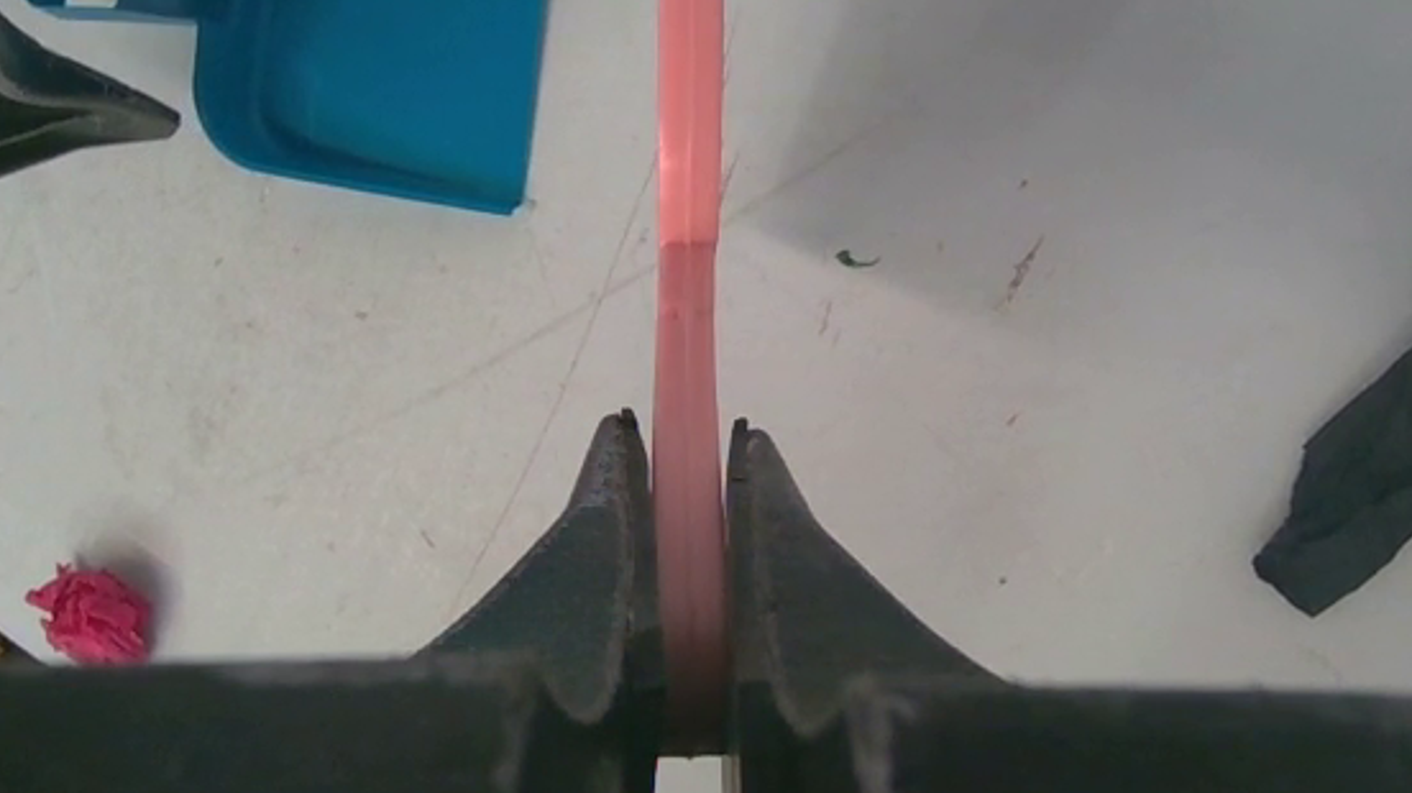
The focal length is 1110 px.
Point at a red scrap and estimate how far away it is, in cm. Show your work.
Pixel: (93, 607)
Edges: (47, 615), (149, 615)
Size in pixels = 149 − 47 = 102 px
Actual size ≈ 3.2 cm
Distance from the camera = focal length × actual size / size in pixels = 1110 × 3.2 / 102 = 34.8 cm
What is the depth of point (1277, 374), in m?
0.286
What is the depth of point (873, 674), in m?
0.075
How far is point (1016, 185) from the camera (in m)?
0.307
